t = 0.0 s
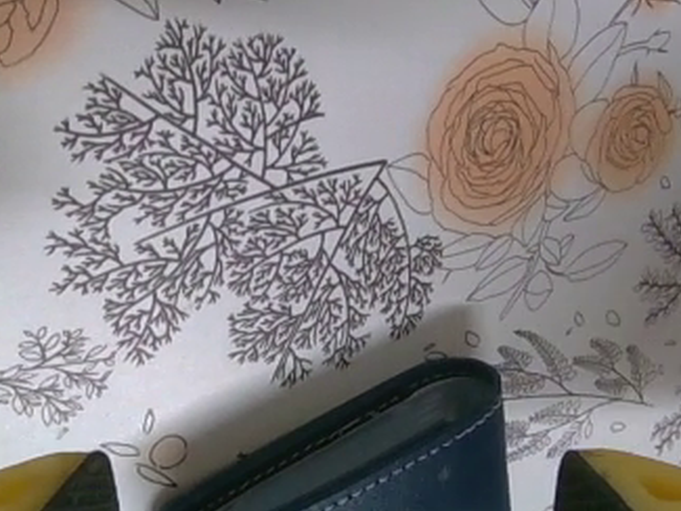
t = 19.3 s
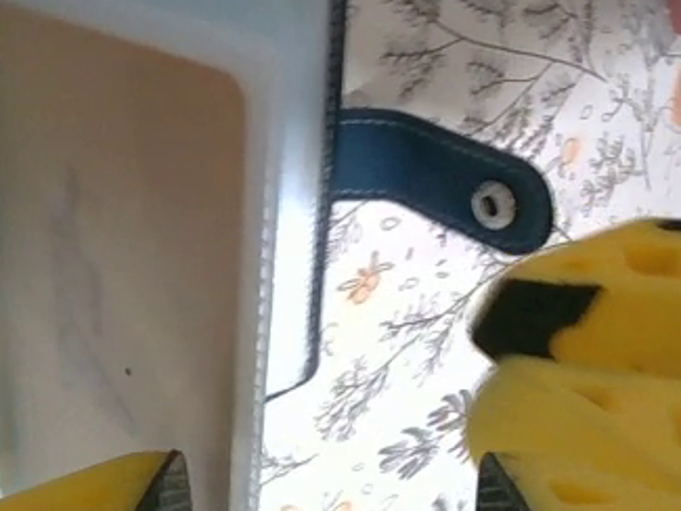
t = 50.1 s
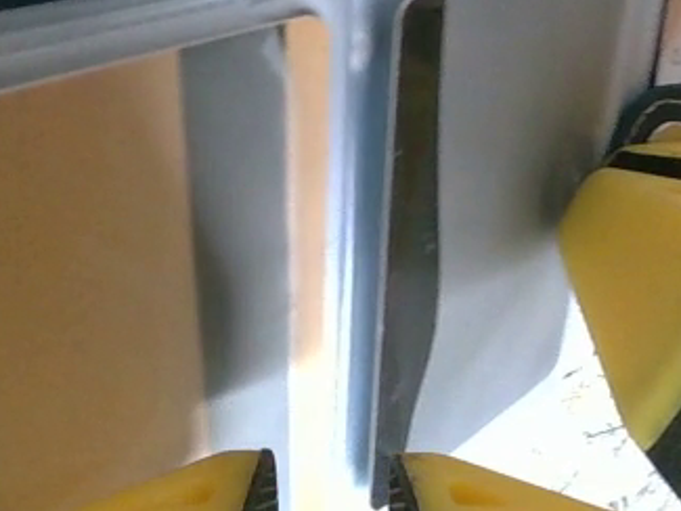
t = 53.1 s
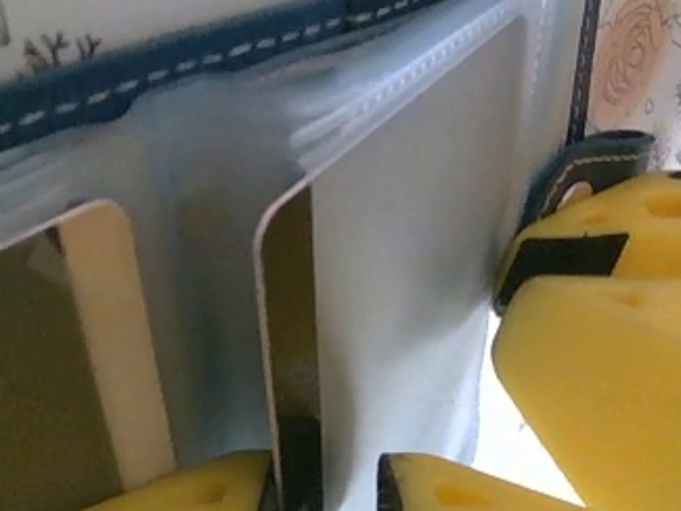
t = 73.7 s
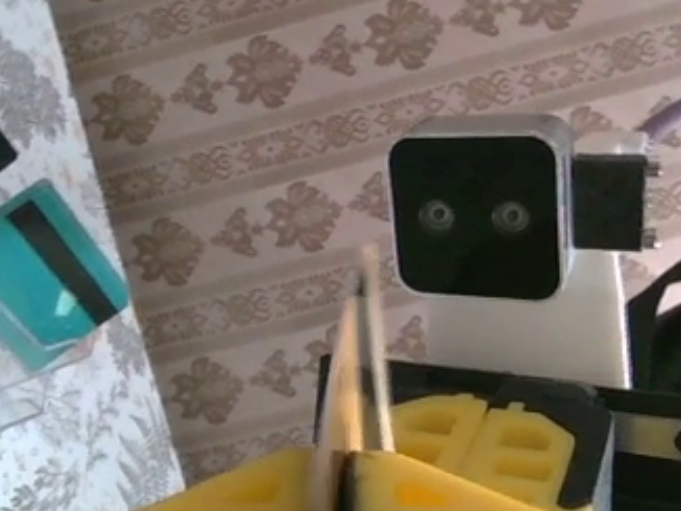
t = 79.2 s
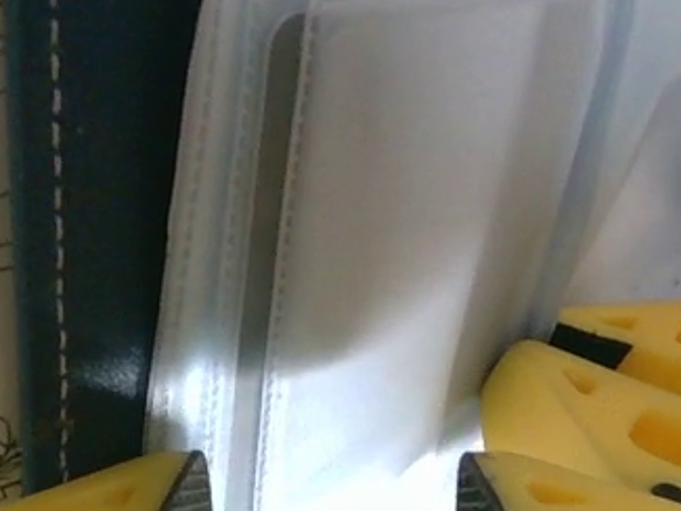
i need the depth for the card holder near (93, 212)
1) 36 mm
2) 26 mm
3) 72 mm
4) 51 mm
3)

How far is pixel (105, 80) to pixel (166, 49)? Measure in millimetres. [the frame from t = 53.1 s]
7 mm

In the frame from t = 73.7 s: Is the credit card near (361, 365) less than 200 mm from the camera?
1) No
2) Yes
2)

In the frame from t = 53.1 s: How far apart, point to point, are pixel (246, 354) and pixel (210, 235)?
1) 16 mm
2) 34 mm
1)

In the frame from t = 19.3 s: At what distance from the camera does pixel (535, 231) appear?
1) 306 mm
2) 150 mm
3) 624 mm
2)

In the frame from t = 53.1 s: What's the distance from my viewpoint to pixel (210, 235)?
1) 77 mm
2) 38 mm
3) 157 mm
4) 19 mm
1)

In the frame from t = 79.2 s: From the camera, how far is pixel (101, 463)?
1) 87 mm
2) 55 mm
1)

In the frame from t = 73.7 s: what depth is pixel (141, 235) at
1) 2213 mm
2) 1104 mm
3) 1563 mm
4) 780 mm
4)

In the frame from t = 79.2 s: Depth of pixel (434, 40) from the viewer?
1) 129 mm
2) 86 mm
2)

